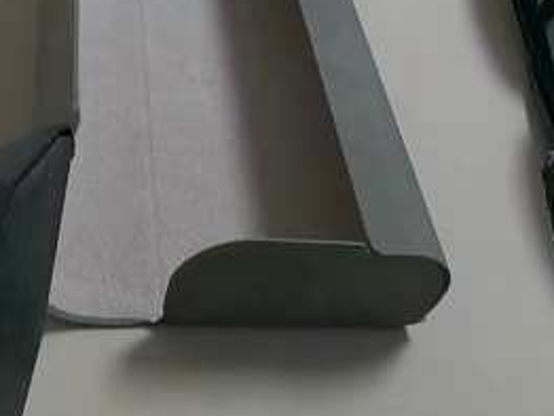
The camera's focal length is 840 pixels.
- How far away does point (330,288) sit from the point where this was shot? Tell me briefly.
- The camera's distance to point (330,288) comes out to 0.170 m.
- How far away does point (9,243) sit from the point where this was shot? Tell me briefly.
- The camera's distance to point (9,243) comes out to 0.093 m.
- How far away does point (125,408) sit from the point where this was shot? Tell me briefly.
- The camera's distance to point (125,408) comes out to 0.158 m.
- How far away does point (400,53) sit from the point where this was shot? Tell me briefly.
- The camera's distance to point (400,53) comes out to 0.255 m.
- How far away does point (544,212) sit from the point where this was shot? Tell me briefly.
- The camera's distance to point (544,212) comes out to 0.227 m.
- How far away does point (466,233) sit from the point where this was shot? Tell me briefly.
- The camera's distance to point (466,233) comes out to 0.213 m.
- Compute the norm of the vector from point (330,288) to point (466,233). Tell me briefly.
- The distance from point (330,288) to point (466,233) is 0.058 m.
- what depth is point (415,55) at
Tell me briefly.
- The distance from the camera to point (415,55) is 0.256 m.
